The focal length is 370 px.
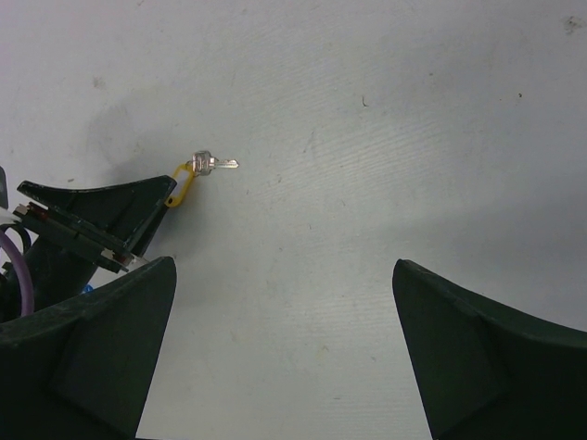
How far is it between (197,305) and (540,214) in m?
0.329

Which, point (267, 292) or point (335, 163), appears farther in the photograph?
point (267, 292)

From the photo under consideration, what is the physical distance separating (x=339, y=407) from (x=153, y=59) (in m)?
0.398

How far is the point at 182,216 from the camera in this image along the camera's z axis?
39.2 cm

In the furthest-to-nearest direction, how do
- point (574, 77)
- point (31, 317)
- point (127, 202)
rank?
1. point (127, 202)
2. point (574, 77)
3. point (31, 317)

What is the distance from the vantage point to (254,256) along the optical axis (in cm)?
36.2

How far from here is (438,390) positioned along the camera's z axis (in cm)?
10.6

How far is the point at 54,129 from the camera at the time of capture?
0.457m

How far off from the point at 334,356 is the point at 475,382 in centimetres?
27.1

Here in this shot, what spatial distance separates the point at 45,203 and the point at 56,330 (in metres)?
0.273

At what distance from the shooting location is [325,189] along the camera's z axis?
32.4 centimetres

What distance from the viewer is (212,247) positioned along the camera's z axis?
14.98 inches

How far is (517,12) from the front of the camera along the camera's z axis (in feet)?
0.824

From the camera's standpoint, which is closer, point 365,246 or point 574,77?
point 574,77

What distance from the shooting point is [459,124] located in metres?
0.275

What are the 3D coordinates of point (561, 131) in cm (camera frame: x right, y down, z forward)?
(18.5, -6.2, 25.0)

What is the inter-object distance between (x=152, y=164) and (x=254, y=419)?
0.297 metres

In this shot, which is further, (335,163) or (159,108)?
(159,108)

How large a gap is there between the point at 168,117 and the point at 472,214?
0.306 m

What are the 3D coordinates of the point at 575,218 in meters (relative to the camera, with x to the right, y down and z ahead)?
(0.198, -0.001, 0.254)

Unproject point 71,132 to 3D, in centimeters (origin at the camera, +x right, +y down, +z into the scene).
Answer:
(-27.4, -10.9, 44.5)

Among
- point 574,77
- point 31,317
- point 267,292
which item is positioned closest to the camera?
point 31,317

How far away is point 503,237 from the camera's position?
0.897 ft
